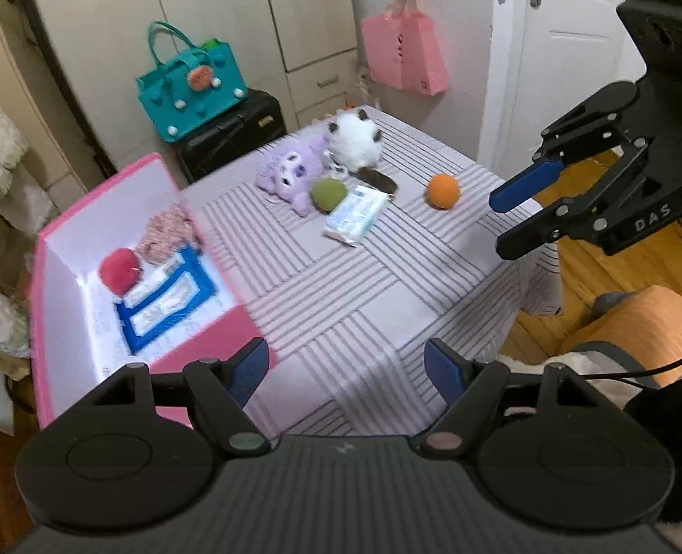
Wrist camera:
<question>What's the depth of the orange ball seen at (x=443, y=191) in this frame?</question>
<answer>37.7 centimetres</answer>
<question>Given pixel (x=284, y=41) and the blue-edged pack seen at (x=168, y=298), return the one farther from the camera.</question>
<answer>pixel (x=284, y=41)</answer>
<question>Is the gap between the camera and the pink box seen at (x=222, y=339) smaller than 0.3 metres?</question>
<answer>yes</answer>
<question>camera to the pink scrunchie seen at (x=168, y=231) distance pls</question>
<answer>37.3 centimetres</answer>
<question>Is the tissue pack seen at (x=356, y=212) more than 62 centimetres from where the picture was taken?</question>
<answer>no</answer>
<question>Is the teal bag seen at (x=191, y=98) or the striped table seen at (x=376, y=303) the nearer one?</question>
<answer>the striped table</answer>
